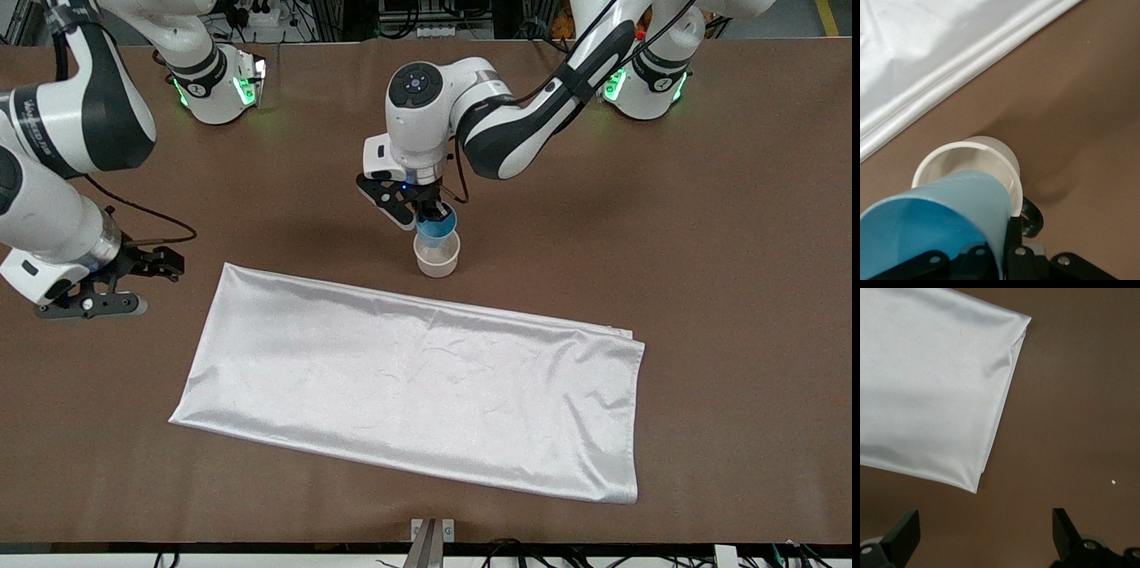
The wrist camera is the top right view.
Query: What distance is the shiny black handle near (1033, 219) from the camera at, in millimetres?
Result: 262
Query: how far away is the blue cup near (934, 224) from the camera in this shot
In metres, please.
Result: 0.183
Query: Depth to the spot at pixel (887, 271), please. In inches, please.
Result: 4.2
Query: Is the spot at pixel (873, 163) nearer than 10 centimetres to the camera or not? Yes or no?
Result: no
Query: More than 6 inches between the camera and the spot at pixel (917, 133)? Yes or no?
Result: yes
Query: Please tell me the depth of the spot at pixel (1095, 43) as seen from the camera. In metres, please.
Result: 0.273
